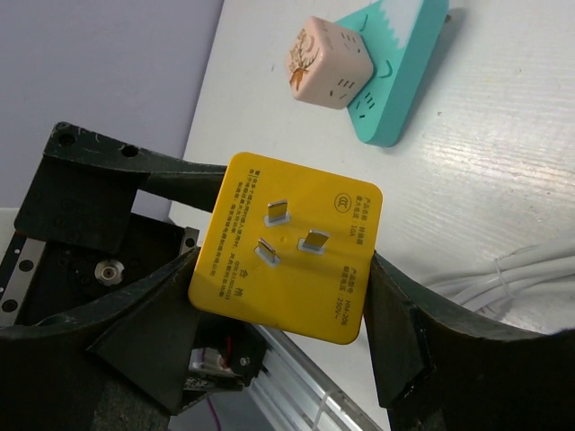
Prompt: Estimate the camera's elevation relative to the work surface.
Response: 289 mm

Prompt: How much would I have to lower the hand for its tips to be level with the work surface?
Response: 191 mm

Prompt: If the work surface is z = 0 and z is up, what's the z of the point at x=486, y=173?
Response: 0 mm

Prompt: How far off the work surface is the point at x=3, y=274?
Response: 277 mm

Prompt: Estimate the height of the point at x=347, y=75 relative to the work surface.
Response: 63 mm

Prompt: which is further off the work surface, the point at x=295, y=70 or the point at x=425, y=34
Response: the point at x=295, y=70

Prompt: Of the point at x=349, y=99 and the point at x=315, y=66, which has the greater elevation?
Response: the point at x=315, y=66

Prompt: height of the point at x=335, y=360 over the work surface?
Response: 0 mm

